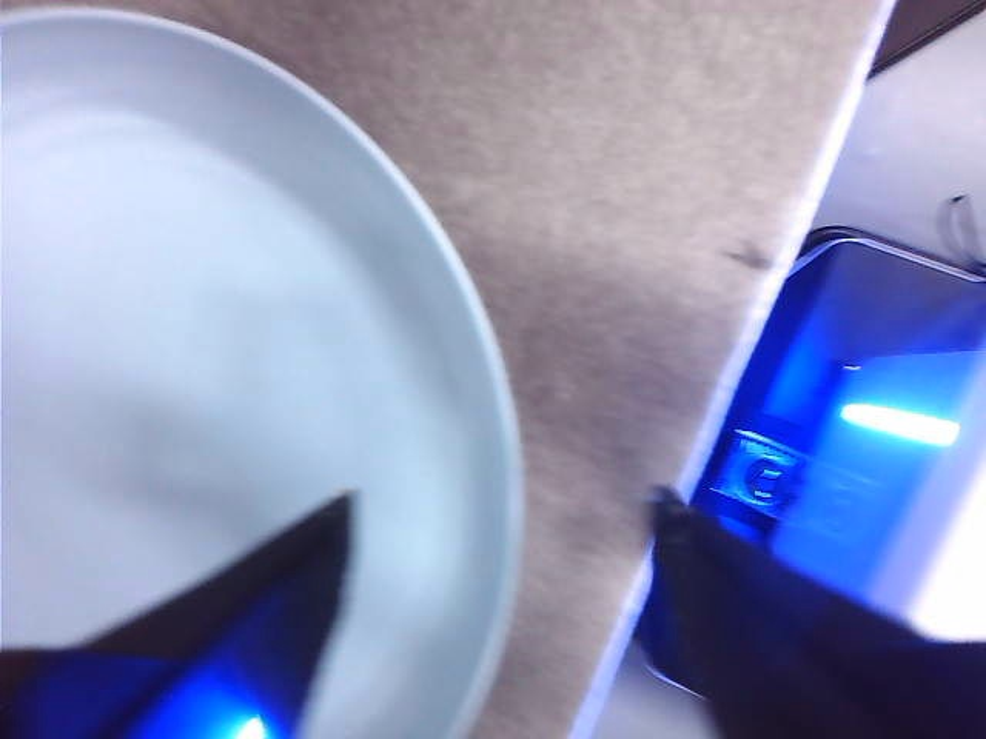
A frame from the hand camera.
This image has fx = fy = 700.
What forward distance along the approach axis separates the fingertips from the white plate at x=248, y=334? 46 millimeters
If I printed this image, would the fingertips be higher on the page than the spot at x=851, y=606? Yes
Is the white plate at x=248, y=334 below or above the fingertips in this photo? Above
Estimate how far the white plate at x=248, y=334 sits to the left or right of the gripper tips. Left 61 millimeters
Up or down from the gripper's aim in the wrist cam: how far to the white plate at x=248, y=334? Up 21 millimeters
